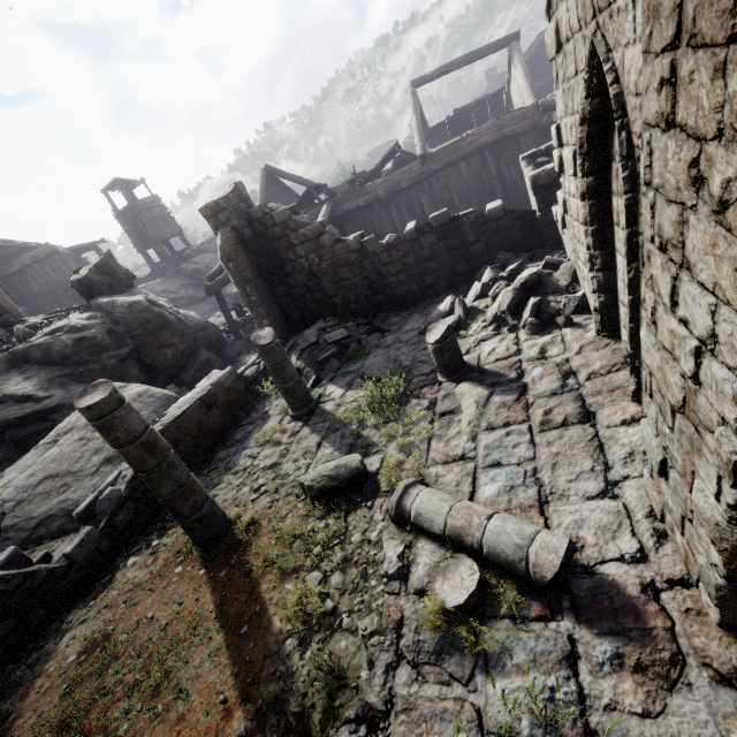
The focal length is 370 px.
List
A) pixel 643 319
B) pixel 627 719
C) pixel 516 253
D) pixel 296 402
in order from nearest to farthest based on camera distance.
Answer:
pixel 627 719, pixel 643 319, pixel 296 402, pixel 516 253

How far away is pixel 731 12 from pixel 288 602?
5942 millimetres

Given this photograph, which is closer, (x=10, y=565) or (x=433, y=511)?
(x=433, y=511)

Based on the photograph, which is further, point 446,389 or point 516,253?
point 516,253

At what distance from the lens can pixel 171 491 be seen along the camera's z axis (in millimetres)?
5551

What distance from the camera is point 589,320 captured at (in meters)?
7.24

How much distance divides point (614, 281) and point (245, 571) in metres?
7.28

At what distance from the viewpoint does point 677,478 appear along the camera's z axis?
9.94 feet

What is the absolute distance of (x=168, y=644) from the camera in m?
4.84

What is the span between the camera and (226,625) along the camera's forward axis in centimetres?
477

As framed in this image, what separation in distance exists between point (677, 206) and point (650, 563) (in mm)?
3319

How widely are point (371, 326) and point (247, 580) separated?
7.70 m

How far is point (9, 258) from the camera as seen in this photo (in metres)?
29.4

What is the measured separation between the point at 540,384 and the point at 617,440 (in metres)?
1.75

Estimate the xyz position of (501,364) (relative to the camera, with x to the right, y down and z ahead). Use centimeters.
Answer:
(263, -8, 730)

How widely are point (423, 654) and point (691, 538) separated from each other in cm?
267

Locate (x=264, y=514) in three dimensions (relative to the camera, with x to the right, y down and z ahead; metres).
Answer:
(-1.83, 2.56, 6.48)

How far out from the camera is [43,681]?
193 inches

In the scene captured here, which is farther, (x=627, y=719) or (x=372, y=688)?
(x=372, y=688)

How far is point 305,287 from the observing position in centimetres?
1316

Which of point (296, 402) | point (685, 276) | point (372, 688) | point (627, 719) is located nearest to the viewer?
point (685, 276)

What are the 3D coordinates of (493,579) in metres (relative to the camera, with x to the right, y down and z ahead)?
(1.36, 2.29, 4.00)

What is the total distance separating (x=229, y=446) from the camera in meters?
9.30
